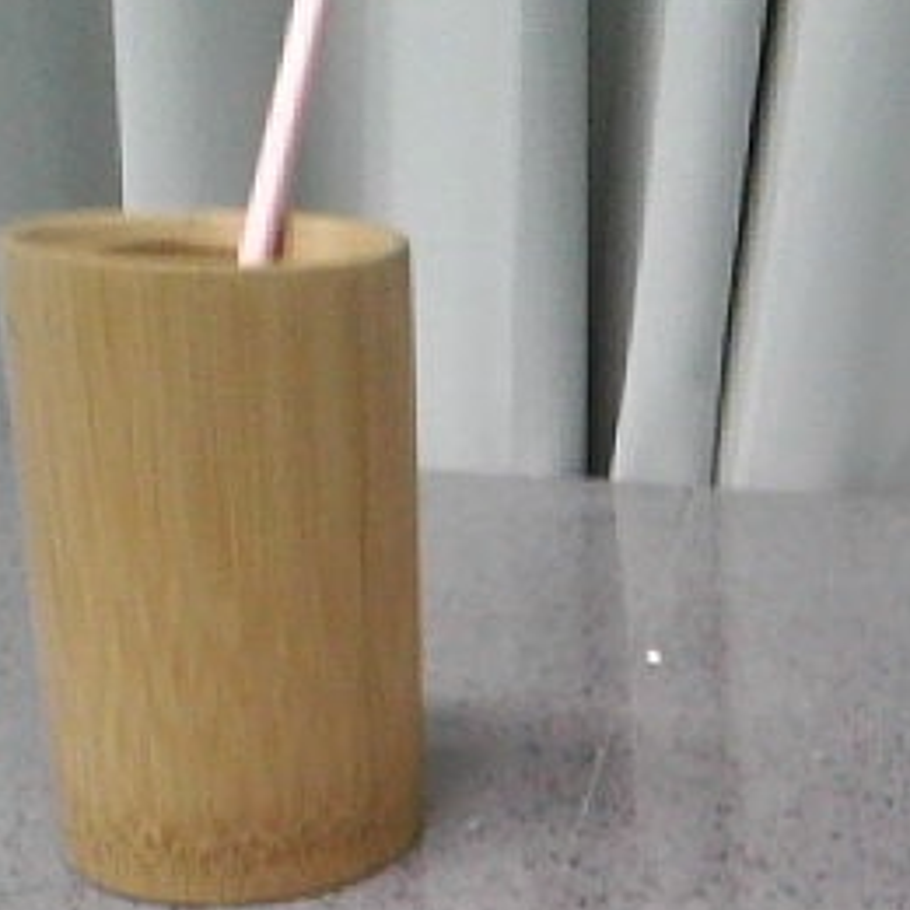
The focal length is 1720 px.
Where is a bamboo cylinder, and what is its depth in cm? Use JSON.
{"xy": [211, 411], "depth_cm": 31.2}
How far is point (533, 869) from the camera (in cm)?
37.2
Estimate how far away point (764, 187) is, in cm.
65.4
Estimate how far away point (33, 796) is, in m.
0.40
